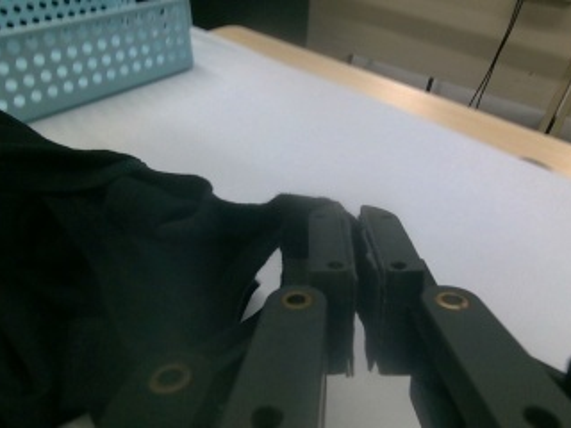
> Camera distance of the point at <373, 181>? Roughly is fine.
324 millimetres.
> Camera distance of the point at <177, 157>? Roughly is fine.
350 millimetres.
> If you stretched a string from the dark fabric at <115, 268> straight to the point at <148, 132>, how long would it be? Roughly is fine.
224 millimetres.
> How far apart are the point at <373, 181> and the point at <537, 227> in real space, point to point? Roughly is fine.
131 millimetres.
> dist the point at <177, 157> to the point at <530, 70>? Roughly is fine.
1356 millimetres.
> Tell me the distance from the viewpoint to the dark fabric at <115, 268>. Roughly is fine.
190 millimetres.
